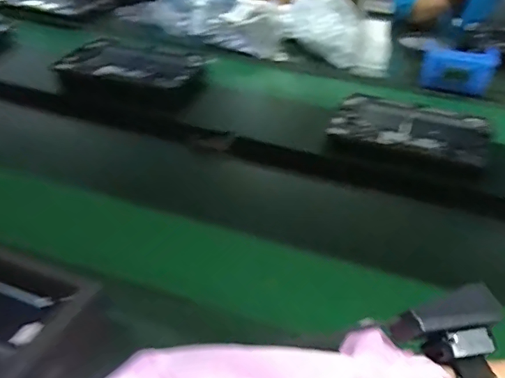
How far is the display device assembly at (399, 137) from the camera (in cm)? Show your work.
Edges: (331, 117), (490, 148)
True span ~ 27.1 cm
Apparent span = sqrt((490 - 331)**2 + (148 - 117)**2) = 162 px
Focal length ~ 510 px
Distance from the camera = focal length * true span / apparent span = 510 * 27.1 / 162 = 85.3 cm
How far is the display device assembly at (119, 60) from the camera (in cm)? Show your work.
Edges: (62, 57), (203, 73)
True span ~ 28.5 cm
Apparent span = sqrt((203 - 62)**2 + (73 - 57)**2) = 142 px
Distance from the camera = focal length * true span / apparent span = 510 * 28.5 / 142 = 102.4 cm
